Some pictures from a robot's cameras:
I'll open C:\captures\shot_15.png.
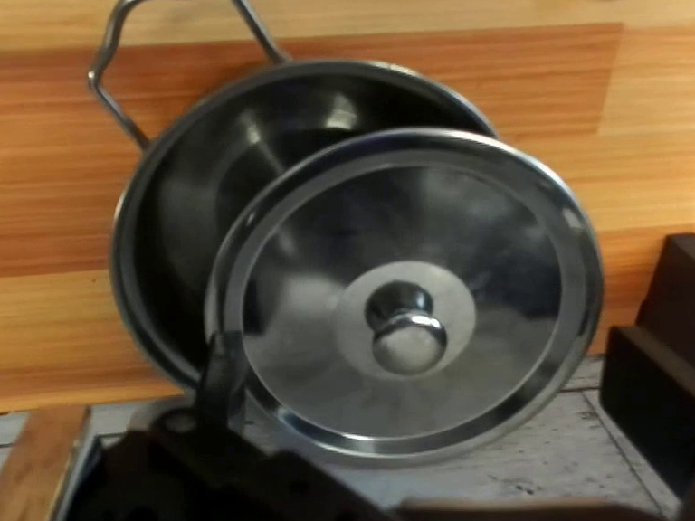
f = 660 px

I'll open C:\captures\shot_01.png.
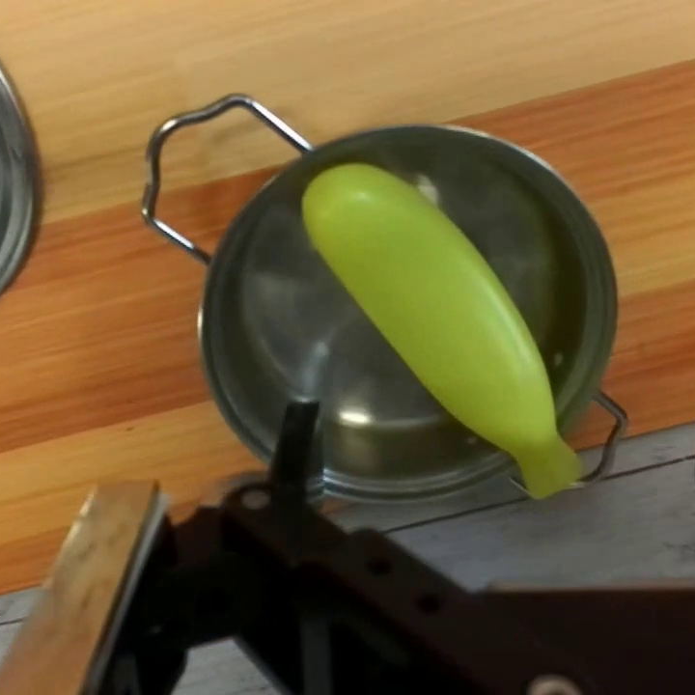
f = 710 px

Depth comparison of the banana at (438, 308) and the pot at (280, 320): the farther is the pot.
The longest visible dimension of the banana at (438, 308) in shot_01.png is 10.2 cm.
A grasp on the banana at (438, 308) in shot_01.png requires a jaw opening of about 3.0 cm.
